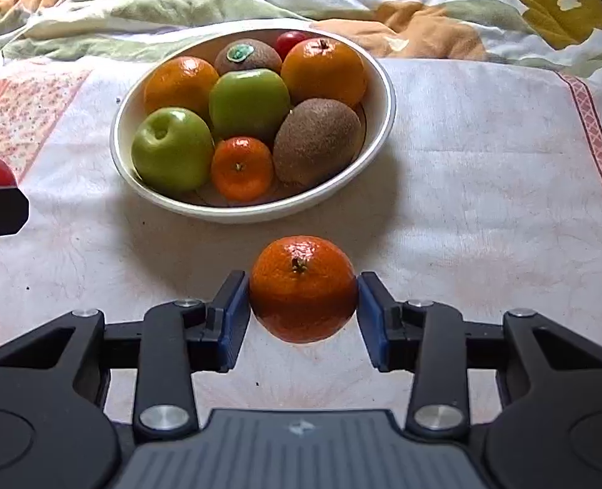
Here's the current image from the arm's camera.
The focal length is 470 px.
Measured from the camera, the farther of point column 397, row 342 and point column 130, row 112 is point column 130, row 112.
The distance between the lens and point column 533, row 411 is 6 centimetres.
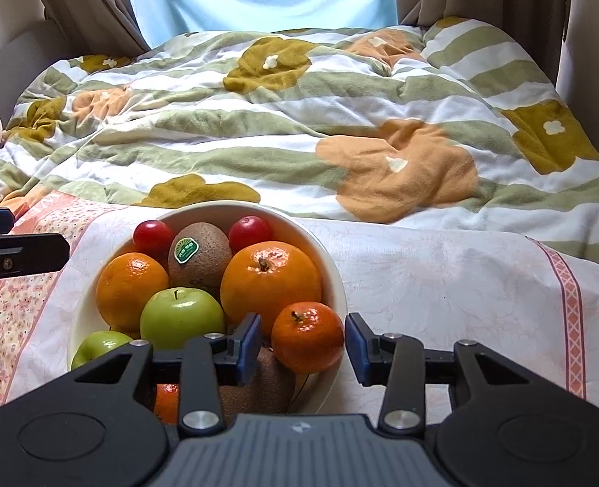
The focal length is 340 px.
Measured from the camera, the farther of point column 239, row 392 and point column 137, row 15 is point column 137, row 15.
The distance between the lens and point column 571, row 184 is 44 centimetres.
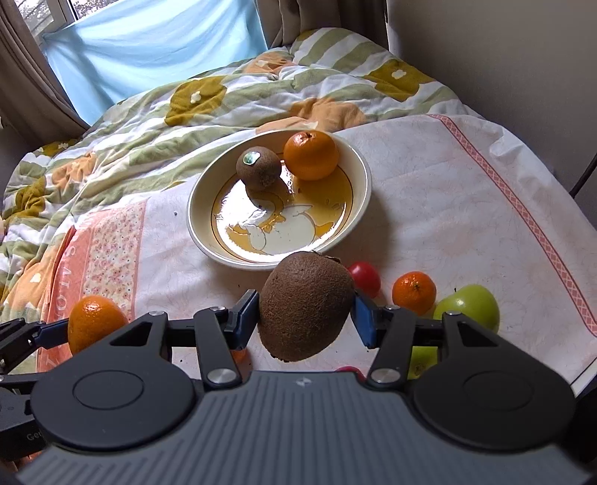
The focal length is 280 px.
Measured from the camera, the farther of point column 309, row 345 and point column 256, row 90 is point column 256, row 90.
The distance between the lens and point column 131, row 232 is 34 centimetres.
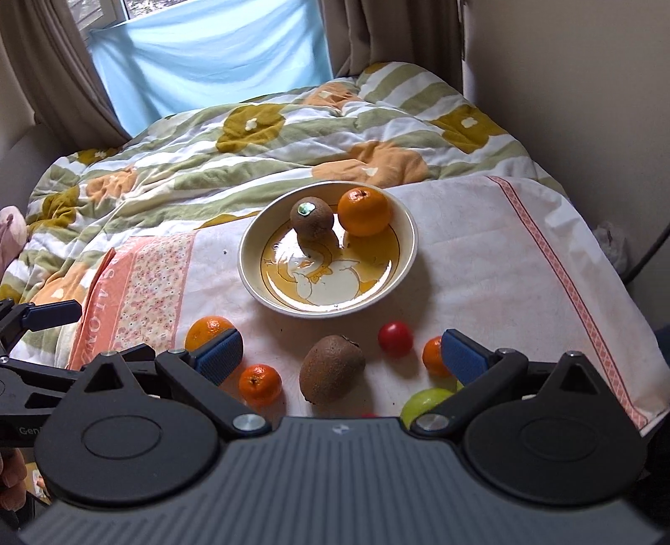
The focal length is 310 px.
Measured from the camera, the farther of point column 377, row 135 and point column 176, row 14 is point column 176, row 14.
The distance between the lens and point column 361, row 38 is 99 centimetres.
